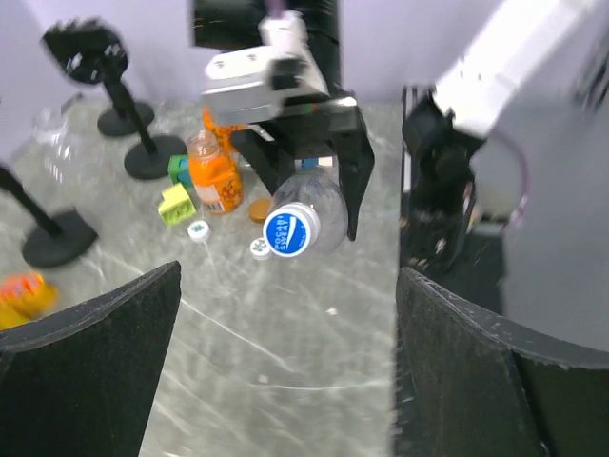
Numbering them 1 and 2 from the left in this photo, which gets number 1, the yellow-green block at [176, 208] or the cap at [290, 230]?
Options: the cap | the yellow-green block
the yellow-green block
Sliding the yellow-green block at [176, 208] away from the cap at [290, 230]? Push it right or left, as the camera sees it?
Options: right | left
left
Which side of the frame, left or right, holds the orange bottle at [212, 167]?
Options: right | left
left
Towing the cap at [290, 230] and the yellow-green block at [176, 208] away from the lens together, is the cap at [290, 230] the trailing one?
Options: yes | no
yes
